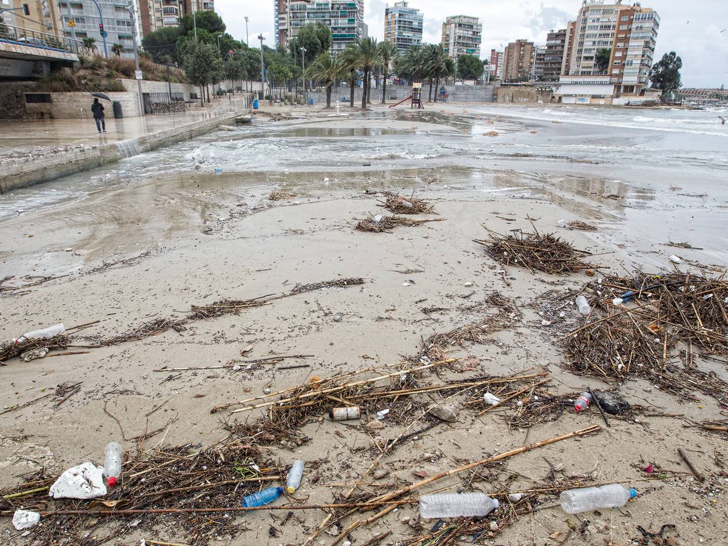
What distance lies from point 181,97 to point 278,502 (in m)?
50.8

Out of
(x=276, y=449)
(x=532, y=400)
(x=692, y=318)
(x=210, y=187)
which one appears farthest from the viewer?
(x=210, y=187)

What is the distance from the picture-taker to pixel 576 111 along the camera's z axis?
72.4 m

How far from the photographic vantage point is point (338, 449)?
2.91 m

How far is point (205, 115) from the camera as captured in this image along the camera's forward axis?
3327 cm

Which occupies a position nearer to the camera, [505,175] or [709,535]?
[709,535]

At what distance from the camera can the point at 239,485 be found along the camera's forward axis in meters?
2.58

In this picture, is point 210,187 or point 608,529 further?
point 210,187

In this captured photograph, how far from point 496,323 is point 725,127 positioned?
48.1 meters

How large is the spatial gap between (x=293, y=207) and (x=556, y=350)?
19.8 ft

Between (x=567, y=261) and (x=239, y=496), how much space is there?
5.11 m

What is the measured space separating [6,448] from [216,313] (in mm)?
2107

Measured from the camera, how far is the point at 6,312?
4695mm

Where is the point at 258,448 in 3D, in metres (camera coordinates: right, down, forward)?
(-0.66, 1.10, 2.83)

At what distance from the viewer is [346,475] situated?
270 centimetres

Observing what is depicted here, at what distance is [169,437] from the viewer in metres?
2.96

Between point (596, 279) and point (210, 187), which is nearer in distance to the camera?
point (596, 279)

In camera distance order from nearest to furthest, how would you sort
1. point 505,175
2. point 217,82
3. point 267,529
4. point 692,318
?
point 267,529, point 692,318, point 505,175, point 217,82

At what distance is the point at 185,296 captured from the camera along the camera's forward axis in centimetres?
507

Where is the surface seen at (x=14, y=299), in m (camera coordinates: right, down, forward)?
(-3.96, 0.31, 5.01)

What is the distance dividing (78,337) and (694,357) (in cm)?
560

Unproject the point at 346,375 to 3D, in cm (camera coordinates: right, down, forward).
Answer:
(-15, 81, 363)

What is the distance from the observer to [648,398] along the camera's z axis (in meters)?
3.58
